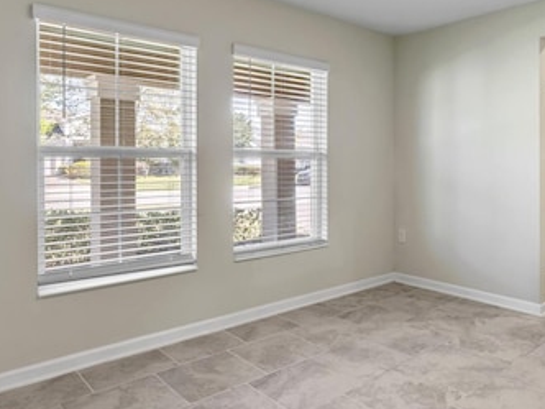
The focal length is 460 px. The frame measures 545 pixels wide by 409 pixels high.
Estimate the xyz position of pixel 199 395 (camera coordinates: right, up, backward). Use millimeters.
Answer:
(-354, -1001, -2616)

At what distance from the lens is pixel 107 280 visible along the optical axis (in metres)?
3.14

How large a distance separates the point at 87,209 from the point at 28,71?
84 cm

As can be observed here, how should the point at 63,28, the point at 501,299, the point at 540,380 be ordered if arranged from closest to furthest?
1. the point at 540,380
2. the point at 63,28
3. the point at 501,299

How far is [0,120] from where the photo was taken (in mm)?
2751

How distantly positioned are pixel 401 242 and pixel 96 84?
316cm

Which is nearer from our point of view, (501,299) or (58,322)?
(58,322)

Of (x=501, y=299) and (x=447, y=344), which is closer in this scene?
(x=447, y=344)

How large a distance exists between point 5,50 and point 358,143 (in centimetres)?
279

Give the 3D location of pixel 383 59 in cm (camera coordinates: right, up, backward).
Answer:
(115, 148, -453)

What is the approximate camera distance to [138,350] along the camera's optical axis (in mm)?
3244

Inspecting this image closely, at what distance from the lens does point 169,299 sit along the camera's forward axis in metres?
3.36

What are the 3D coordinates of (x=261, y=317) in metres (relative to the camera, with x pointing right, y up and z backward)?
(-0.05, -0.89, -3.78)

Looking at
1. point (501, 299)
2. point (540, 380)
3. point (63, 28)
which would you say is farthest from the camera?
point (501, 299)

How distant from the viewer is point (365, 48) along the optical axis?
4.36 meters

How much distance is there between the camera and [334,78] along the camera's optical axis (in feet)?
13.6

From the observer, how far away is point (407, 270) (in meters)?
4.66

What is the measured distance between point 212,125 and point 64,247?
1.21 m

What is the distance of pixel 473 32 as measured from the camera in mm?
3828

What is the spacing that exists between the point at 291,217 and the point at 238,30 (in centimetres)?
158

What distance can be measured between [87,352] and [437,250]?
3.01 m

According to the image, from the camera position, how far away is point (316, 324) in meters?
3.59
